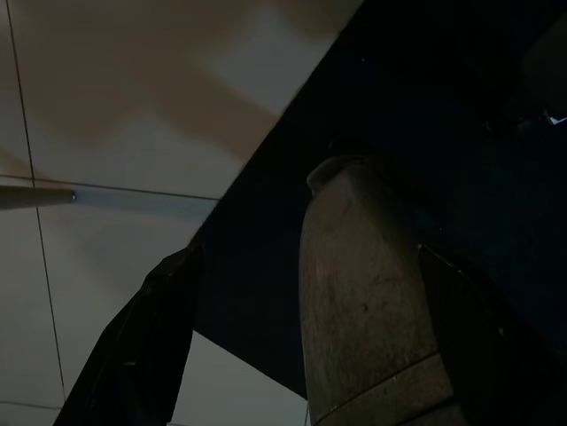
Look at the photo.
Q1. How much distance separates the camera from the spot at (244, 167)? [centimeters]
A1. 62.1 cm.

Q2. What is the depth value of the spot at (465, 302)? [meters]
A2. 0.083 m.

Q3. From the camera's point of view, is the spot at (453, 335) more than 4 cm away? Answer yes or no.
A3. Yes.

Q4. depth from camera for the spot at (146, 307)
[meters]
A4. 0.076 m.

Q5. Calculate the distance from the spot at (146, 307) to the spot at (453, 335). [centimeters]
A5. 7.6 cm.

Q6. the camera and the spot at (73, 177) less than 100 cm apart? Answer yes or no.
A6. Yes.

